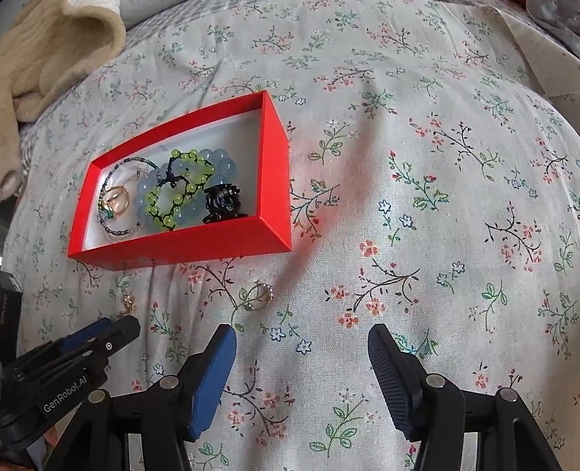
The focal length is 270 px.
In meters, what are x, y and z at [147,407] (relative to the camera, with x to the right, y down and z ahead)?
(-0.044, 0.050, 0.059)

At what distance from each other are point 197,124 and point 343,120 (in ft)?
0.378

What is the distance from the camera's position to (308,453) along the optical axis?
118 millimetres

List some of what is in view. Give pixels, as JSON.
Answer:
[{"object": "thin silver ring", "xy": [256, 296]}]

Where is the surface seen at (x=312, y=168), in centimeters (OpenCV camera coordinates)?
(1.6, -5.1, 19.5)

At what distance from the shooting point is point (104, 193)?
180mm

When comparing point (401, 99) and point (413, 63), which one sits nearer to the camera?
point (401, 99)

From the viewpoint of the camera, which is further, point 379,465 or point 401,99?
point 401,99

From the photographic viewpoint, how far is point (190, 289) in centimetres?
18.1

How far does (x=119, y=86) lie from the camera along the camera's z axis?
13.38 inches

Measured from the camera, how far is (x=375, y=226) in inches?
6.39

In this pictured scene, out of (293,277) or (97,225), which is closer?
(293,277)

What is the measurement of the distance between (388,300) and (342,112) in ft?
0.509

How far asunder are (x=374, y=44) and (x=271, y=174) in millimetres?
271

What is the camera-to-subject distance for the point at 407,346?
5.45 inches

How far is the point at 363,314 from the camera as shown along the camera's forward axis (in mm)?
148

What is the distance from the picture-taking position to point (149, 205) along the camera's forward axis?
0.520 ft

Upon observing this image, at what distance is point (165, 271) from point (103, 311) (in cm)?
8.6
